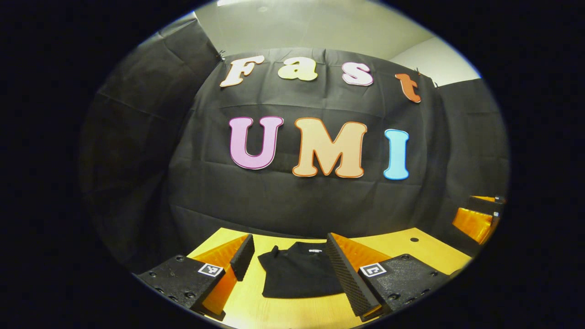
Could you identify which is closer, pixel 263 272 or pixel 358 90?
pixel 263 272

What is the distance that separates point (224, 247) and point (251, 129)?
2.246ft

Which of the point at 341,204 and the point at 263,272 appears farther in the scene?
the point at 341,204

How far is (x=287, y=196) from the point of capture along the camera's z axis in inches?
25.93

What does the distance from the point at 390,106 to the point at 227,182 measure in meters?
0.998

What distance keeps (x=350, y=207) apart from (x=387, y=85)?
2.708ft

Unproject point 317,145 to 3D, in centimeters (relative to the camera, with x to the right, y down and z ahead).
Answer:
(11.5, -10.6, 63.9)

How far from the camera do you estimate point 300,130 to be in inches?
25.76

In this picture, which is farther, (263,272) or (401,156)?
(401,156)

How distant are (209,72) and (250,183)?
38.90 inches

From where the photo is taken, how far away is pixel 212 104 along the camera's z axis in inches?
29.32

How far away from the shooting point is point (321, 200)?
2.110 feet

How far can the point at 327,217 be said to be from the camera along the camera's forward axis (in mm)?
641

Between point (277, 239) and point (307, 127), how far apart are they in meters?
0.581

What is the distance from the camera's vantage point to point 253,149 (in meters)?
0.690

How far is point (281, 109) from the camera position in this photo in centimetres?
67.4

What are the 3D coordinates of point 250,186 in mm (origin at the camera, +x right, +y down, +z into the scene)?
(-204, 115, 677)

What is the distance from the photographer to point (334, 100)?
640 mm

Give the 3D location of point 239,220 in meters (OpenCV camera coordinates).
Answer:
(-0.274, 0.321, 0.674)

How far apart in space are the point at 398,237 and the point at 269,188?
722 mm

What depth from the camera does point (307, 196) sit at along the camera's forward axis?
64.9 centimetres
